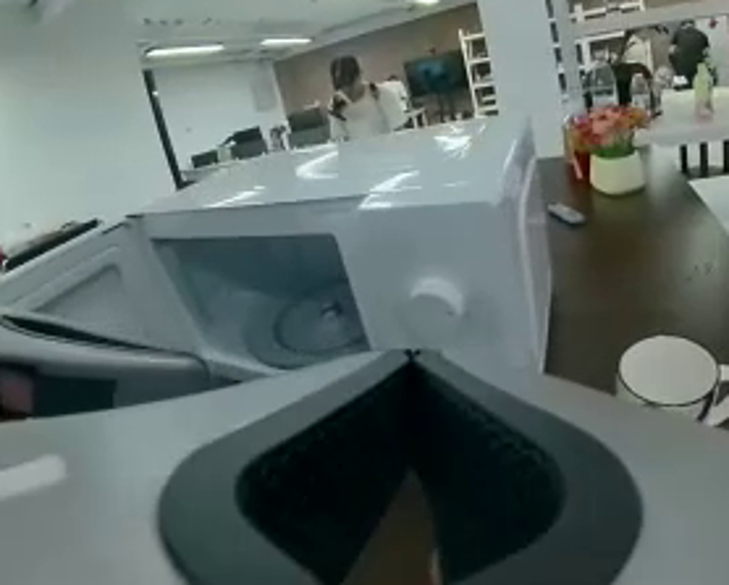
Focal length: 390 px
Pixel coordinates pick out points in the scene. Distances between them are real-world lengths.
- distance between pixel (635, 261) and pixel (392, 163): 41 centimeters
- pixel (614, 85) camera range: 100 centimeters
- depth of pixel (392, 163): 34 centimeters
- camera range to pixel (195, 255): 51 centimeters
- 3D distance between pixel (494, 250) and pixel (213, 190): 35 centimeters
